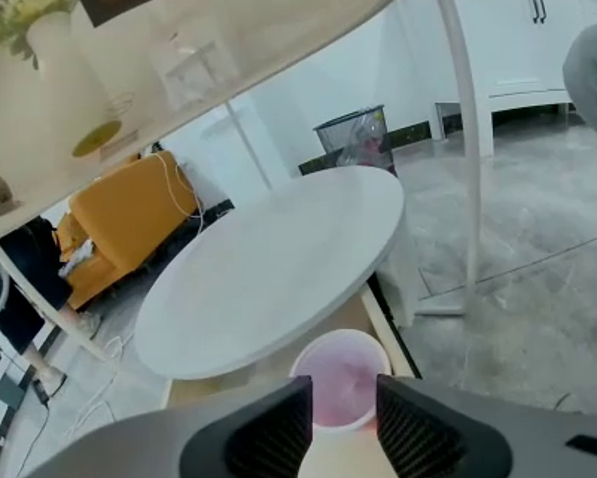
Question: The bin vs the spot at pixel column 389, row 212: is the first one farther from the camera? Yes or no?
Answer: Yes.

